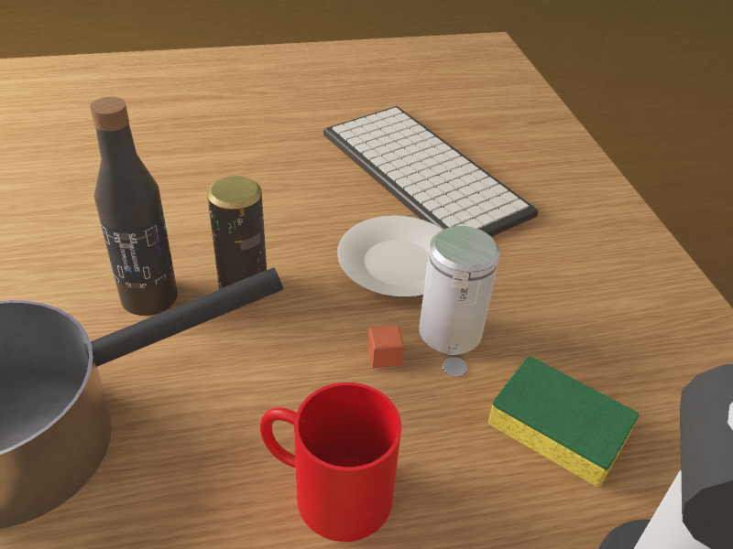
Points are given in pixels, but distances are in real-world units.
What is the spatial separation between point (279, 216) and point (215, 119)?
252mm

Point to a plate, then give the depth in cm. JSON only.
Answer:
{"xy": [388, 254], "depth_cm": 85.4}

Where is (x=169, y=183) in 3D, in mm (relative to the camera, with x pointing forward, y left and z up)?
(947, 254, 118)

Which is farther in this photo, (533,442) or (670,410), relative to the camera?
(670,410)

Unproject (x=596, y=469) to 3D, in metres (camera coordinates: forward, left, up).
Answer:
(0.627, -0.197, -0.168)

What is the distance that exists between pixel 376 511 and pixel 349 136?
582mm

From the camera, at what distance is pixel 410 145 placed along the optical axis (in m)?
1.012

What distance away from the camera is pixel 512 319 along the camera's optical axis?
0.790m

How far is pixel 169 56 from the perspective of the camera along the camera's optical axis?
1.211 metres

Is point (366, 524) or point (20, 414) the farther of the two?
point (20, 414)

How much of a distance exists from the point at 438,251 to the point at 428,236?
0.193m

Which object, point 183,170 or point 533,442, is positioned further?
point 183,170

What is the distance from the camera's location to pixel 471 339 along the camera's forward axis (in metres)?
0.734

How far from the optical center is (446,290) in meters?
0.688

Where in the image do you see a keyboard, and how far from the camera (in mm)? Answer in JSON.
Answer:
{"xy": [429, 173], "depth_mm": 960}

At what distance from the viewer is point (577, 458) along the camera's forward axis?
0.634m

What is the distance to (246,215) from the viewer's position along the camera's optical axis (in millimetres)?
711

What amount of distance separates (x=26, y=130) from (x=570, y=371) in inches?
31.45

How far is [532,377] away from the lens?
27.03 inches
